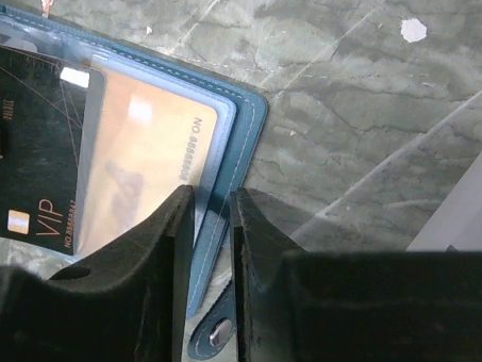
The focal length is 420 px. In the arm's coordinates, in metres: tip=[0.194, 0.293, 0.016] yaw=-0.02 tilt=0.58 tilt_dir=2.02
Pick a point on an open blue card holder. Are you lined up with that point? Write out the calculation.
Open blue card holder: pixel (244, 122)
Spot straight below the gripper: (219, 192)
Error right in the picture ≈ 0.007 m
Error up in the picture ≈ 0.025 m
Picture right, in the arm's axes = (cos(yaw), sin(yaw)) = (cos(-0.02), sin(-0.02)) = (1.000, -0.020)
Picture up, in the arm's axes = (-sin(yaw), cos(yaw)) = (0.020, 1.000)
Move = error right * picture right + error up * picture up = 0.007 * (1.000, -0.020) + 0.025 * (0.020, 1.000) = (0.007, 0.025) m
Goal = tip + move = (0.194, 0.293) + (0.007, 0.025) = (0.201, 0.318) m
Distance to move = sqrt(0.007^2 + 0.025^2) = 0.026 m
Lined up (within 0.02 m)? 0.026 >= 0.02, so no
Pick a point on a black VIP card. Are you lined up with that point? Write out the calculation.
Black VIP card: pixel (9, 142)
Spot straight below the gripper: (219, 192)
Error right in the picture ≈ -0.080 m
Error up in the picture ≈ 0.013 m
Picture right, in the arm's axes = (cos(yaw), sin(yaw)) = (cos(-0.02), sin(-0.02)) = (1.000, -0.020)
Picture up, in the arm's axes = (-sin(yaw), cos(yaw)) = (0.020, 1.000)
Move = error right * picture right + error up * picture up = -0.080 * (1.000, -0.020) + 0.013 * (0.020, 1.000) = (-0.080, 0.015) m
Goal = tip + move = (0.194, 0.293) + (-0.080, 0.015) = (0.114, 0.308) m
Distance to move = sqrt((-0.080)^2 + 0.015^2) = 0.081 m
Lined up (within 0.02 m)? 0.081 >= 0.02, so no
